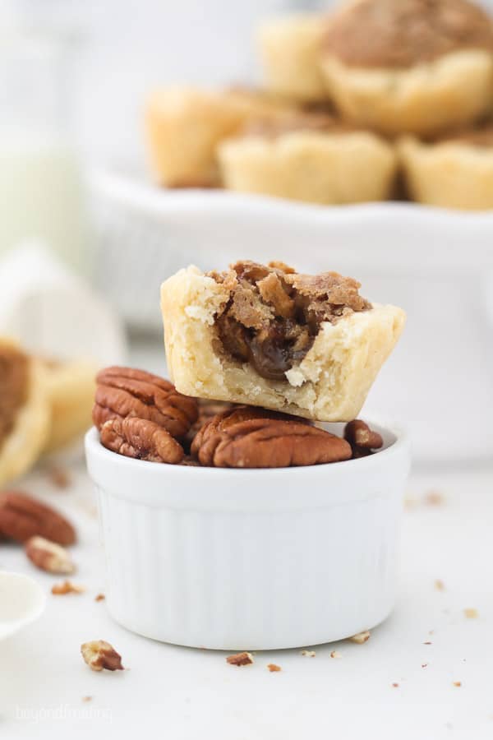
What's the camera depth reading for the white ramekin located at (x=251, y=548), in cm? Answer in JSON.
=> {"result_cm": 31.4}
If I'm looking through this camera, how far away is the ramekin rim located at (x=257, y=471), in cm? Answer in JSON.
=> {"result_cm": 30.9}
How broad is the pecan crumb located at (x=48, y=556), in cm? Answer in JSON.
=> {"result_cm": 0.7}
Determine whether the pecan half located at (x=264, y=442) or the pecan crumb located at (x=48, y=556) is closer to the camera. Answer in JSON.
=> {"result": "pecan half"}
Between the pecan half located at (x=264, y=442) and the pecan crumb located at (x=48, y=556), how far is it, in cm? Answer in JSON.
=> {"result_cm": 8.6}
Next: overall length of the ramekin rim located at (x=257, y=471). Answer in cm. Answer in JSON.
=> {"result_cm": 6.8}
